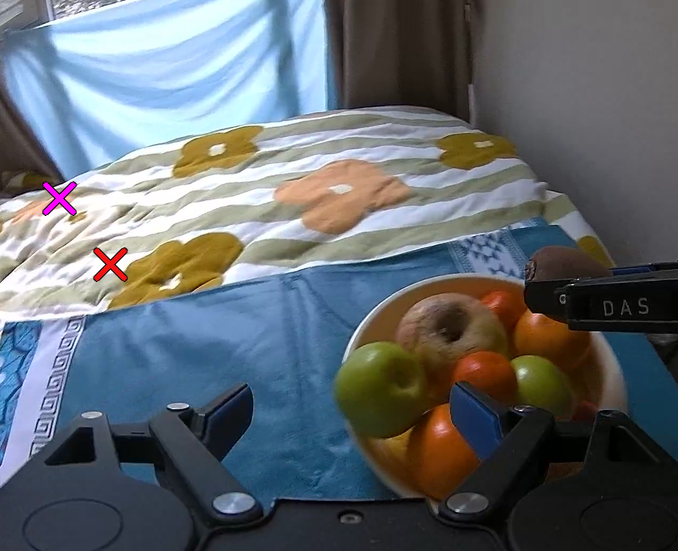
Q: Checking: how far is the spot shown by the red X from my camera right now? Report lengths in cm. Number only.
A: 77
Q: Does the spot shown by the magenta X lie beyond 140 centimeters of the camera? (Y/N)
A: N
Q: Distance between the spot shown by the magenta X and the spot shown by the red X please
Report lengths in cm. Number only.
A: 47
